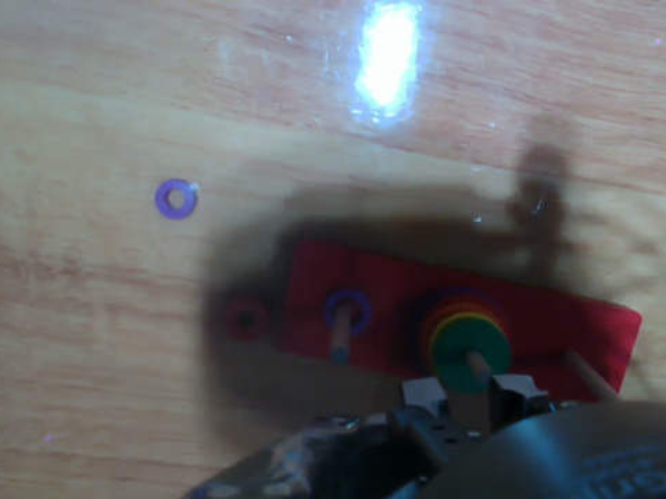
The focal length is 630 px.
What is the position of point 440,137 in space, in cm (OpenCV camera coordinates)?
(5.3, -5.5, 30.9)

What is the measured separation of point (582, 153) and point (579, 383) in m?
0.119

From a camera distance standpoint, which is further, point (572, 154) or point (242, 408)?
point (242, 408)

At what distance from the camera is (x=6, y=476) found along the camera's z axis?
348 mm

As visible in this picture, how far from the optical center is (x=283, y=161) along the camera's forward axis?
313 mm

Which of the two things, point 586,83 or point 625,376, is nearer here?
point 586,83

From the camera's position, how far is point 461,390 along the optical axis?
282 millimetres

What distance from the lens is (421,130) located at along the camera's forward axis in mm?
309

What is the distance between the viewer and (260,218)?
319 mm

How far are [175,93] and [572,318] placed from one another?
8.98 inches

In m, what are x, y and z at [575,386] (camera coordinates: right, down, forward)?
(0.127, 0.072, 0.325)

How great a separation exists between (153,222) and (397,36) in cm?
15.1

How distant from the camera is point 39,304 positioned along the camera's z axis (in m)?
0.330

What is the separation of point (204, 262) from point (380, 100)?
121 mm

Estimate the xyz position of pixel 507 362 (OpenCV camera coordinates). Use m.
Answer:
(0.079, 0.051, 0.281)

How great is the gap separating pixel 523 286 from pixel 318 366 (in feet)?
0.377

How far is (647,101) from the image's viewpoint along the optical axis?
0.303 metres

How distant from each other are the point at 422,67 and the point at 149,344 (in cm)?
19.8

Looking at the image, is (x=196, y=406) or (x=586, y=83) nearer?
(x=586, y=83)

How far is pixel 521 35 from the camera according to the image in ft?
0.981

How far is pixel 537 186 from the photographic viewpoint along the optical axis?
1.025 ft
